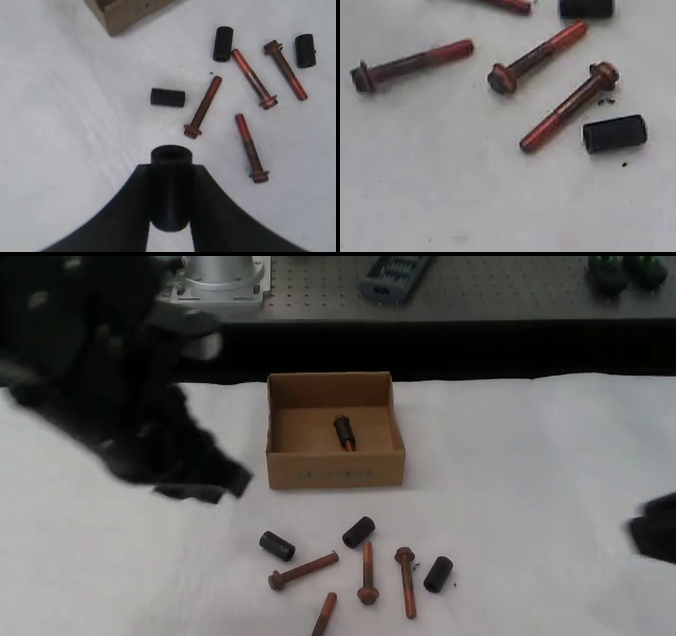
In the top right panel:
In this picture, how far from the camera is the loose sleeve located at x=614, y=134? Use meters. Digits only.
Answer:
0.380
the loose sleeve located at x=614, y=134 broader than 0.04 meters
(yes/no)
Answer:
No.
What's the real length of the loose sleeve located at x=614, y=134, longest dimension? Use meters. Digits only.
Answer:
0.038
